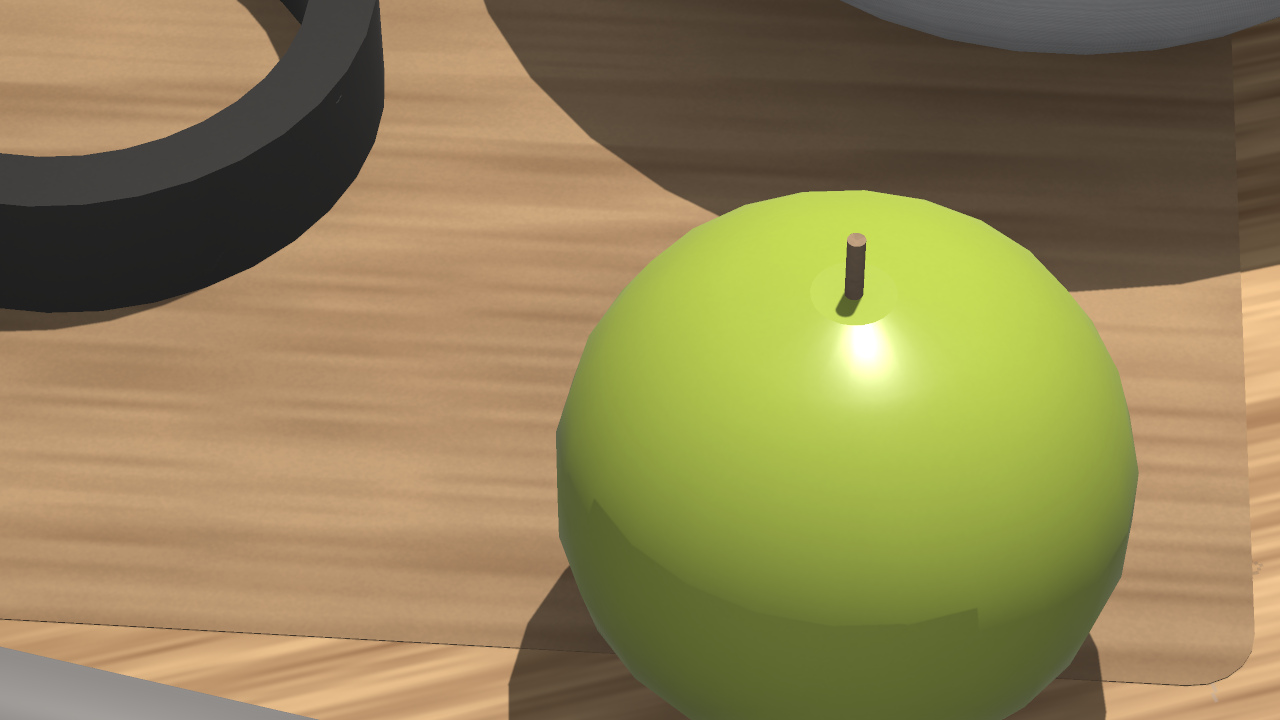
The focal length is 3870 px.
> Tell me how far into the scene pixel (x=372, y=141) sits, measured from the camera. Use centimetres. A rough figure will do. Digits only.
63
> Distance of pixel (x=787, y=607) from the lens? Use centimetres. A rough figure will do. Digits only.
50
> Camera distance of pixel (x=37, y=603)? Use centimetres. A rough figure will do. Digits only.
57
